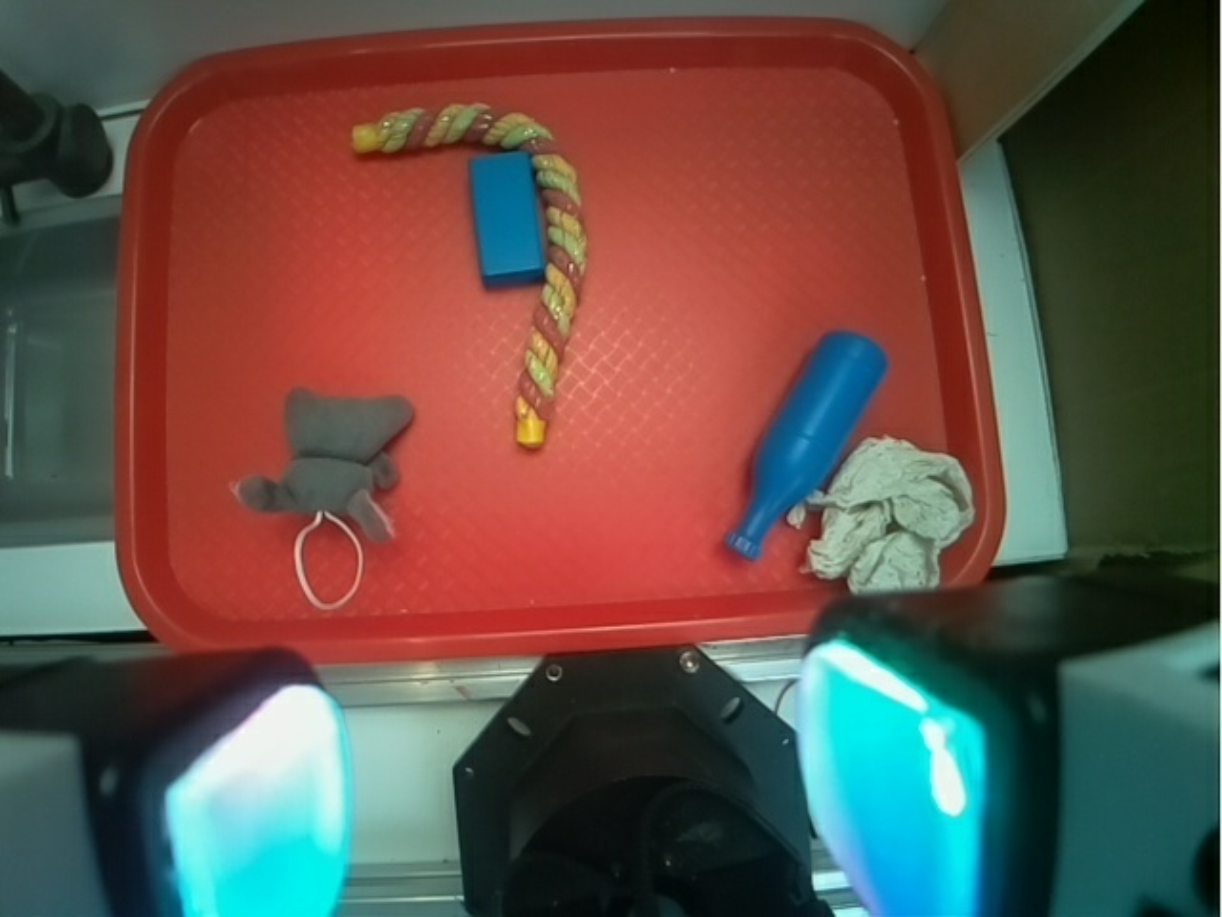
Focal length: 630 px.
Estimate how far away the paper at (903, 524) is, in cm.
27.6
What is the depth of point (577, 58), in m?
0.306
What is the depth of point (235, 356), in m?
0.298
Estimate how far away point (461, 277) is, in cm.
30.3
